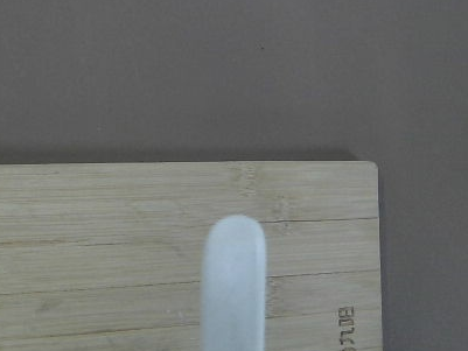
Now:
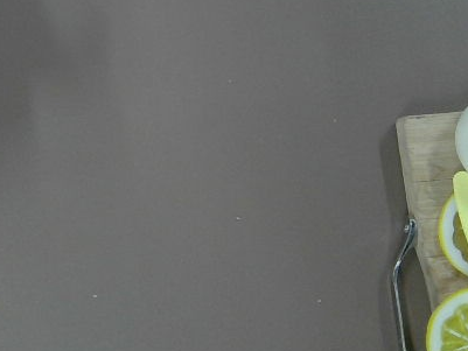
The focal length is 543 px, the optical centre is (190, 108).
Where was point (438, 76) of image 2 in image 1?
out of view
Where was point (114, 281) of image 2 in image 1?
out of view
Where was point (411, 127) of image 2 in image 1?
out of view
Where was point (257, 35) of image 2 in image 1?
out of view
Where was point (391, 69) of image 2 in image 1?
out of view
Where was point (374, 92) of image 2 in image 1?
out of view
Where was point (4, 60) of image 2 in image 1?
out of view
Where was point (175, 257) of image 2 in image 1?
out of view
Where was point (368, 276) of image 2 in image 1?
out of view
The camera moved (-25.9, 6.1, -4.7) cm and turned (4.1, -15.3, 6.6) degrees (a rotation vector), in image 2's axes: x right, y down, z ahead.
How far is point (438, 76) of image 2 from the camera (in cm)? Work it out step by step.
In image 1: out of view, so can't triangulate
Depth by eye ≈ 35.2 cm
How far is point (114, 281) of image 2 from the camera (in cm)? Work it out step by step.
In image 1: out of view, so can't triangulate
Depth by eye ≈ 33.8 cm
